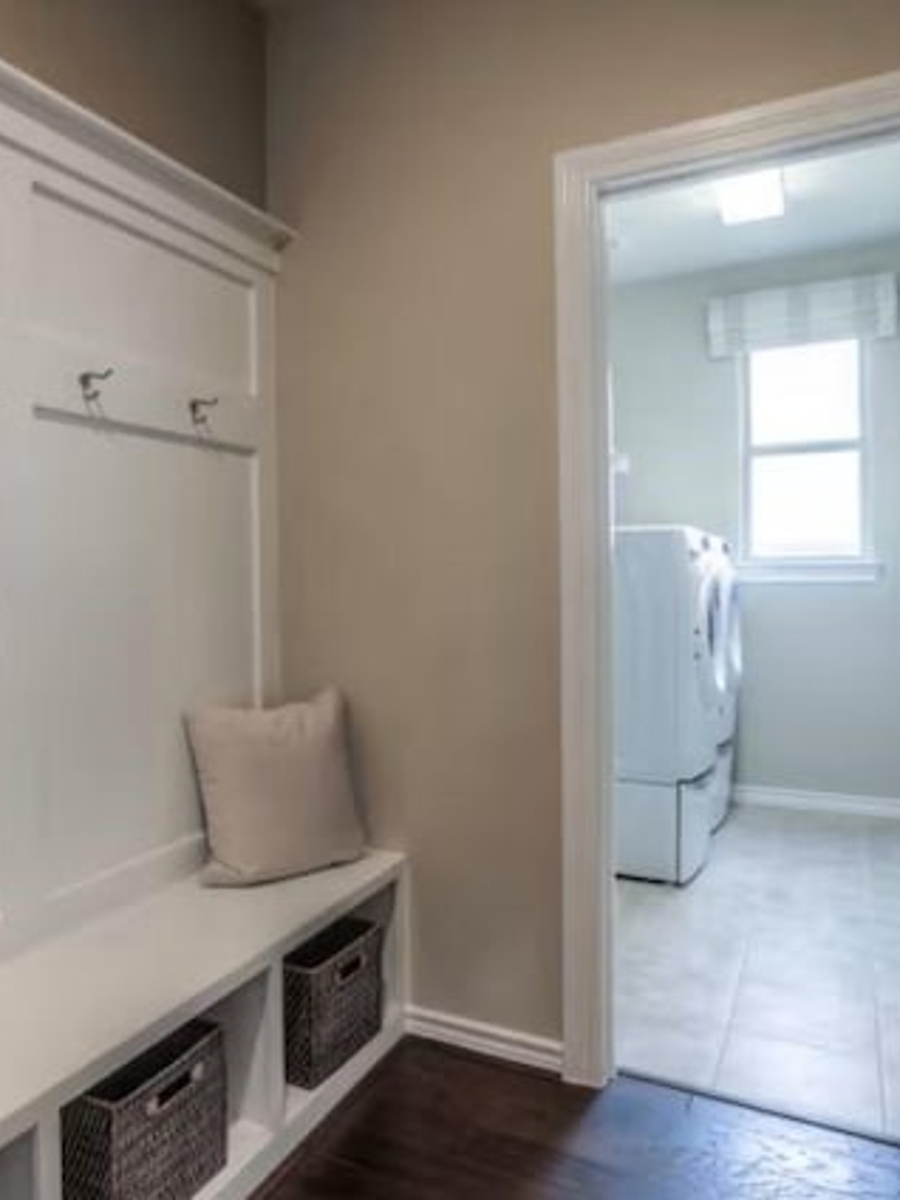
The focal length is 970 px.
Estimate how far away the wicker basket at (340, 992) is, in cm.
214.6
